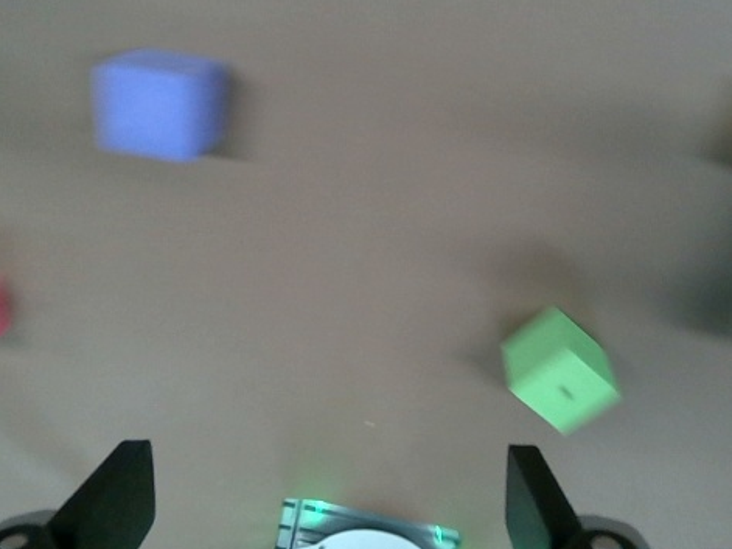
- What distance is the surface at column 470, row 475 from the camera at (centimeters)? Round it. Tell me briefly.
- The depth is 62 centimeters.
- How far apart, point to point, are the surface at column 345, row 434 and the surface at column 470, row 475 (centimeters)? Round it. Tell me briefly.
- Approximately 13 centimeters.
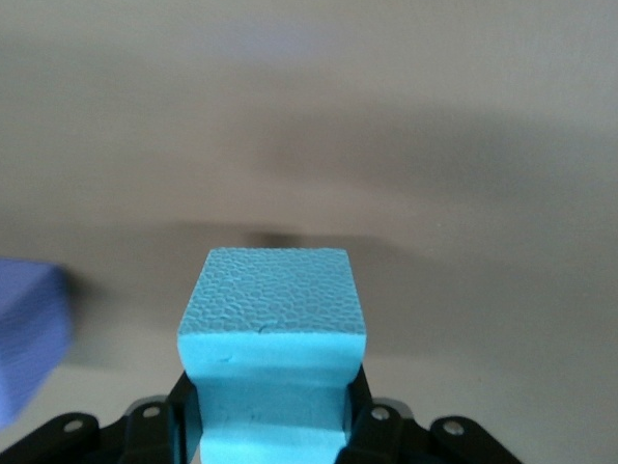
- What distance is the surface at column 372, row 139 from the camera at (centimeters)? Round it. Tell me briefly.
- The depth is 19 centimeters.
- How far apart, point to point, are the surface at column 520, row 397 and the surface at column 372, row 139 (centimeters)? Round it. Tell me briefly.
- Approximately 20 centimeters.
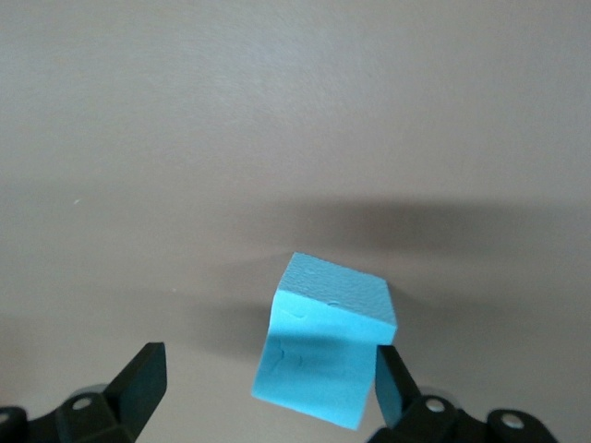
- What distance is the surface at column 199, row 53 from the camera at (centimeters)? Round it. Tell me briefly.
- The depth is 21 centimeters.
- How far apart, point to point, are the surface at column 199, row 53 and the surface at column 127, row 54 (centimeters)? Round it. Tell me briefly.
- Approximately 5 centimeters.
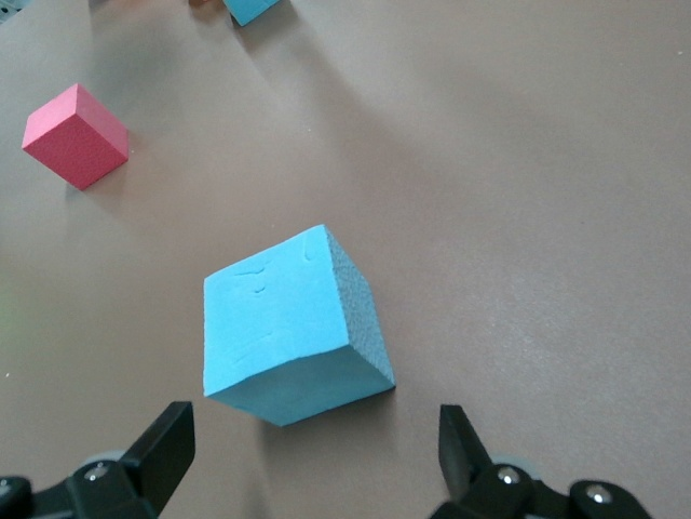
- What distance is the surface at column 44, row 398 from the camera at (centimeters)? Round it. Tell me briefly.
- The depth is 28 centimeters.
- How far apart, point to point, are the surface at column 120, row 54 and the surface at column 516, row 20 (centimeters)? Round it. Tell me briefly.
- Approximately 52 centimeters.
